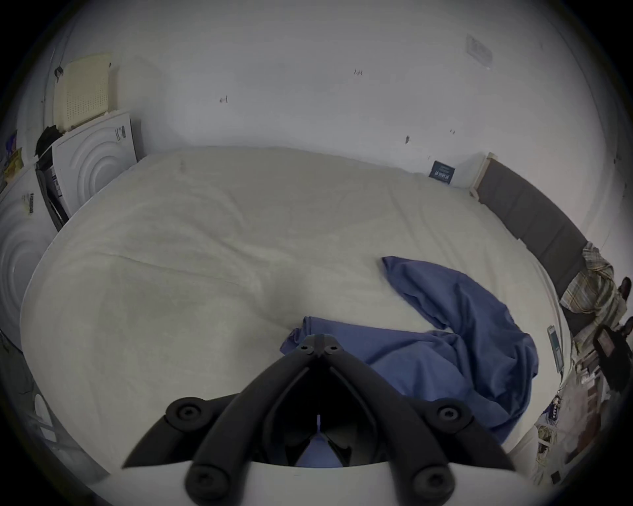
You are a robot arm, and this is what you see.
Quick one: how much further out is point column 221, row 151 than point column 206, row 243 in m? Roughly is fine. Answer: 0.40 metres
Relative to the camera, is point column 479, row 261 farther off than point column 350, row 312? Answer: yes
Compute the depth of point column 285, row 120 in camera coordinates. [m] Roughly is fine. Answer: 0.77 metres
